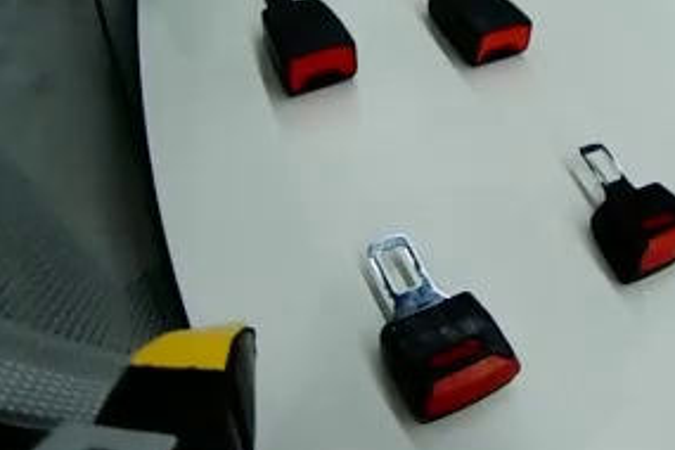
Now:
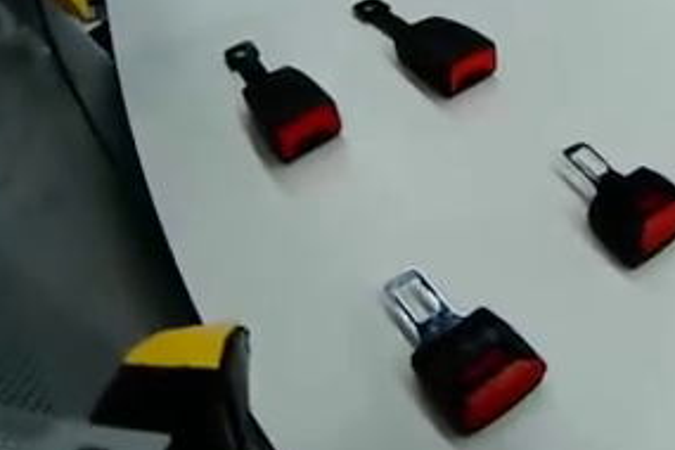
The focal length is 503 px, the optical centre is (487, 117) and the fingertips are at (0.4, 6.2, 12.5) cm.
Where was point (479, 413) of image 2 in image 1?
[443, 402]
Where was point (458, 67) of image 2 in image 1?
[488, 38]
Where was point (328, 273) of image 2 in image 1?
[309, 225]
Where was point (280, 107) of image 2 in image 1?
[298, 38]
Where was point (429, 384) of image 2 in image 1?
[395, 363]
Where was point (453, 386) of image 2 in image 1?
[421, 370]
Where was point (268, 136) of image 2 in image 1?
[279, 65]
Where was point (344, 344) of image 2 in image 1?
[312, 306]
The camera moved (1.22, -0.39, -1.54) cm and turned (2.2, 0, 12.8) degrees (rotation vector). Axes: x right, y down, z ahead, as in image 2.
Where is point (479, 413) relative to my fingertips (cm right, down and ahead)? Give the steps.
Match in image 1: (443, 402)
Lens distortion: too large to triangulate
Depth ≈ 19.3 cm
Right of the camera ≈ -0.4 cm
Down from the camera ≈ 13.0 cm
Offset = (right, down, depth) - fingertips = (-0.4, 13.0, 19.3) - (0.4, 6.2, 12.5) = (-0.8, 6.8, 6.8) cm
Between the fingers? no
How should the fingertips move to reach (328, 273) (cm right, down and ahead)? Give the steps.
Match in image 1: (309, 225)
Lens distortion: too large to triangulate
Depth ≈ 25.6 cm
Right of the camera ≈ -8.8 cm
Down from the camera ≈ 8.5 cm
Offset = (right, down, depth) - fingertips = (-8.8, 8.5, 25.6) - (0.4, 6.2, 12.5) = (-9.2, 2.3, 13.1) cm
Between the fingers? no
